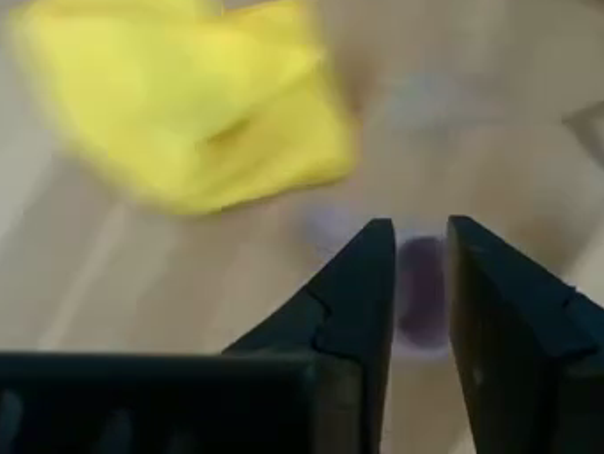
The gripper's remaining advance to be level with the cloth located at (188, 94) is 28.9cm.
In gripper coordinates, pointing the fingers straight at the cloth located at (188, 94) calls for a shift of 13.6cm to the left and 5.0cm down.
